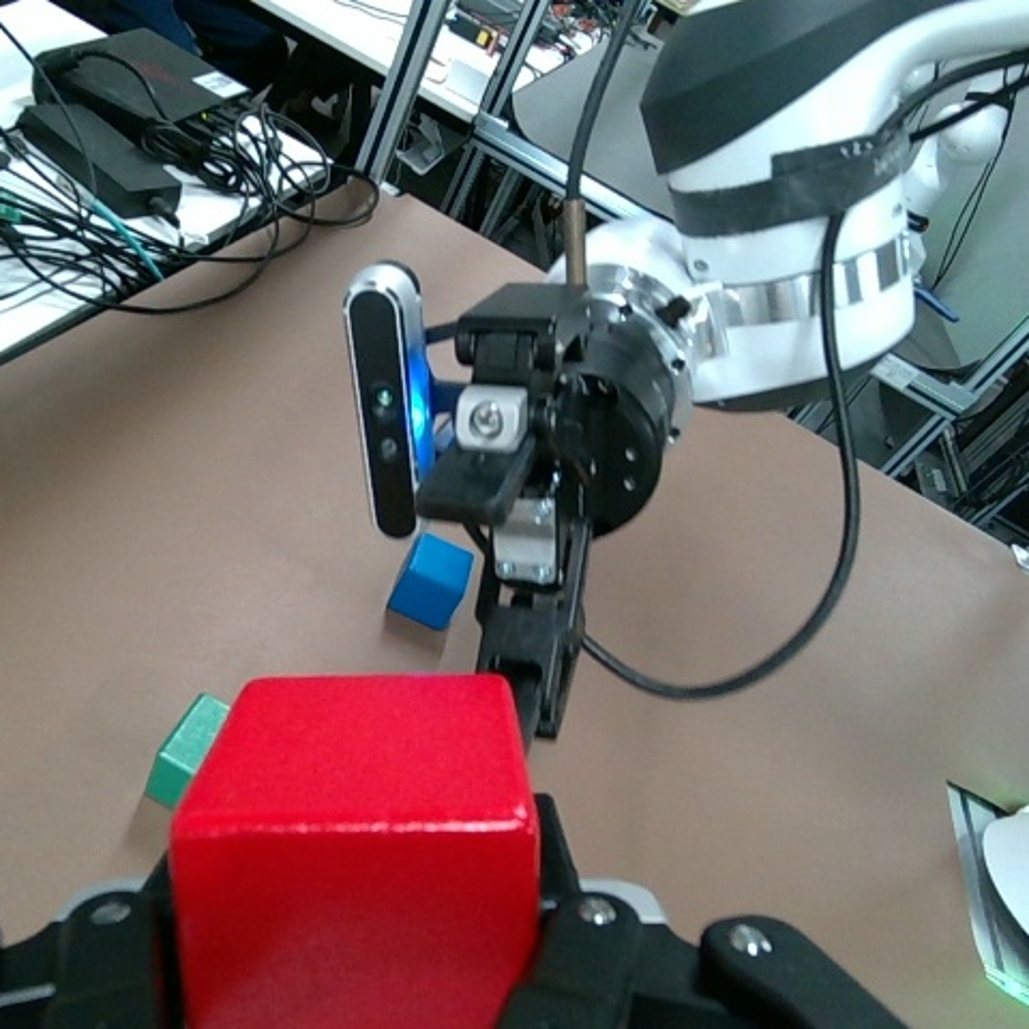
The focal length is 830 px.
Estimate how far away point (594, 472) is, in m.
0.351
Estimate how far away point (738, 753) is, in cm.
73.4
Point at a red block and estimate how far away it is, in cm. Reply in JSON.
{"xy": [356, 847], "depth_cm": 10.7}
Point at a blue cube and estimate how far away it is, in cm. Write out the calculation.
Location: (431, 582)
Endpoints: (414, 619), (451, 545)
Span in pixels = sqrt((451 - 414)**2 + (619 - 545)**2) = 83 px
Physical span ~ 7.2 cm
Depth = focal length * physical span / span in pixels = 830 * 7.2 / 83 = 72.0 cm
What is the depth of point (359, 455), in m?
0.822
